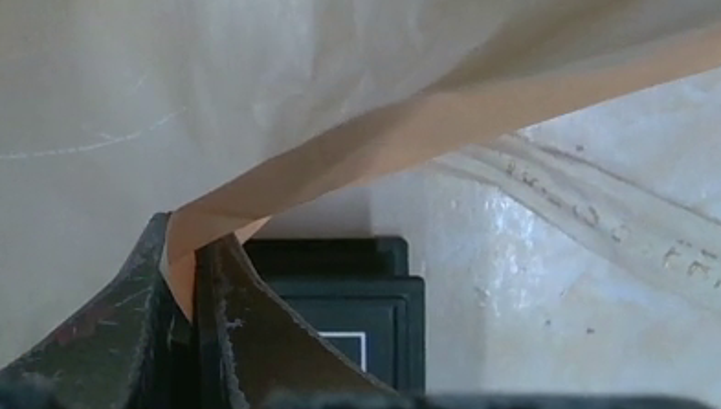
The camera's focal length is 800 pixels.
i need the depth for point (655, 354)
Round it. 0.26 m.
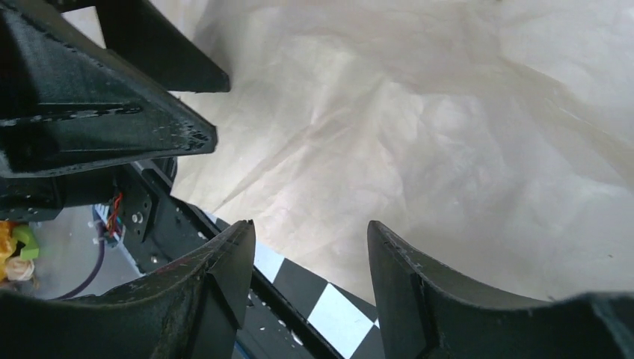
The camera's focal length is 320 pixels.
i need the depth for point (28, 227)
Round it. 0.65 m.
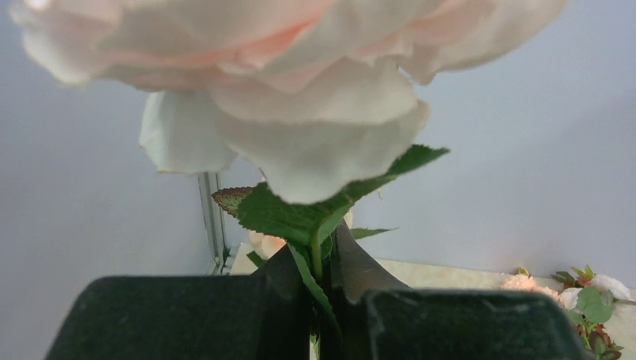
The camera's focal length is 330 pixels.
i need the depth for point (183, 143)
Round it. 0.07 m.
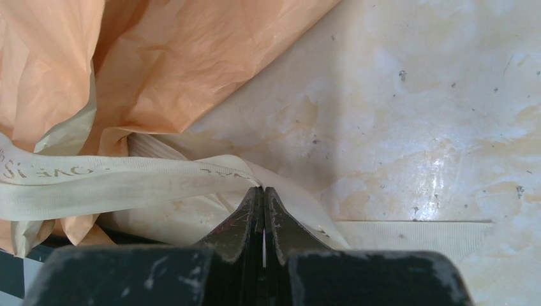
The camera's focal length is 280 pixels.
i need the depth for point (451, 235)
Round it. 0.15 m.
